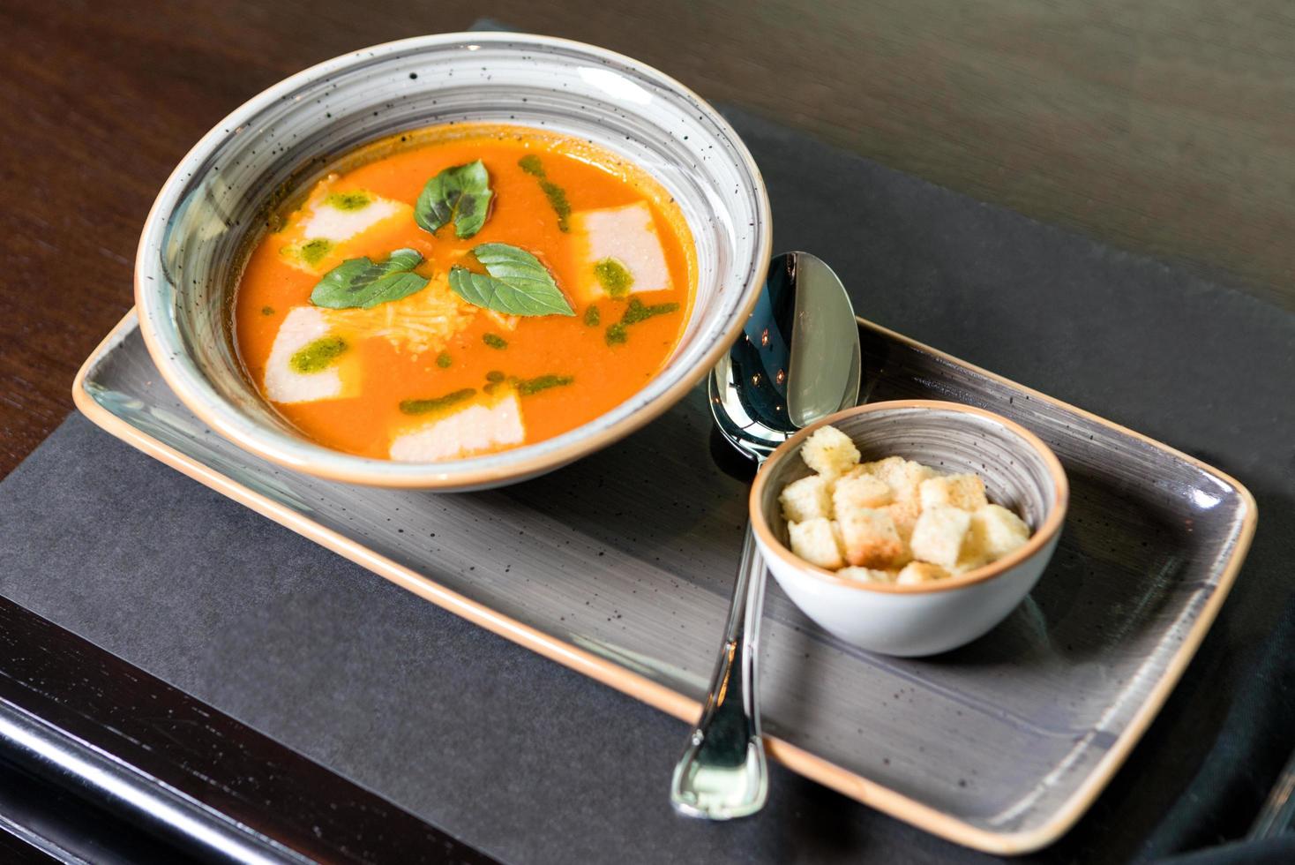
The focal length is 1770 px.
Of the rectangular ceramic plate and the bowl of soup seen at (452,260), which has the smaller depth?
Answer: The rectangular ceramic plate.
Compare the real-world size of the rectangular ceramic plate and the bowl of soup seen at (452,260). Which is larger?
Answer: The rectangular ceramic plate.
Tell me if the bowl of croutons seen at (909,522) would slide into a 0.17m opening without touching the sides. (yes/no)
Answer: Yes.
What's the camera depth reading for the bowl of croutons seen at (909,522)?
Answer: 0.466m.
